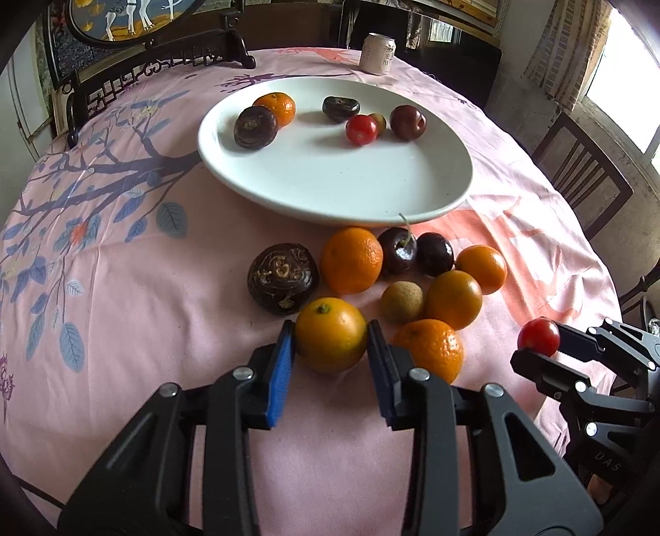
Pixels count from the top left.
Q1. Moving the white plate at (330, 177) so it sits at the yellow-orange citrus: farther from the camera, or closer to the camera?
A1. Closer.

Q2. For the yellow-orange citrus to reach the white plate at (330, 177), which vertical direction in the image does it need to move?
A2. Up.

